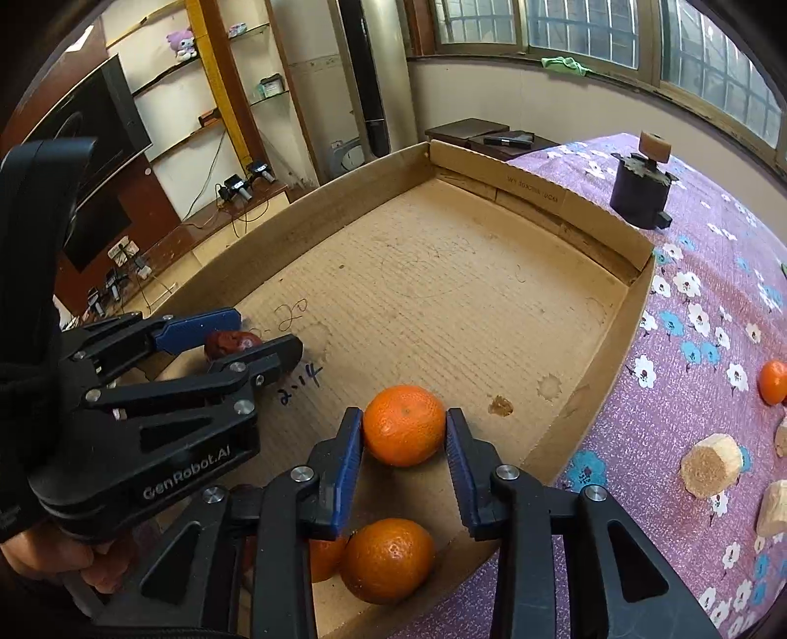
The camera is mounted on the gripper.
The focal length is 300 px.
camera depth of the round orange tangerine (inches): 4.1
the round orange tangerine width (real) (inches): 1.2
